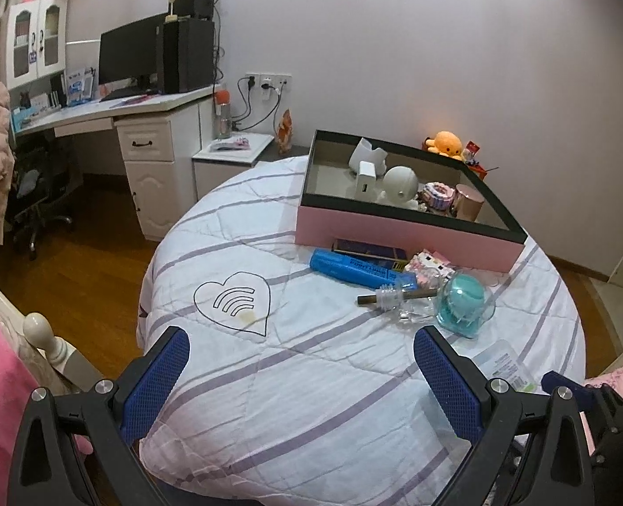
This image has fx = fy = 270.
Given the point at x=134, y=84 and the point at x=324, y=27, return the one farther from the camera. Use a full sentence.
Comparing the point at x=134, y=84 with the point at x=324, y=27, the object at greater depth is the point at x=134, y=84.

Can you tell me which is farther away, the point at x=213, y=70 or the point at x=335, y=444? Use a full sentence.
From the camera's viewpoint, the farther of the point at x=213, y=70 and the point at x=335, y=444 is the point at x=213, y=70.

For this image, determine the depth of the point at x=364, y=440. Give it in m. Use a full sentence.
Measured from the camera, the point at x=364, y=440 is 0.141 m away.

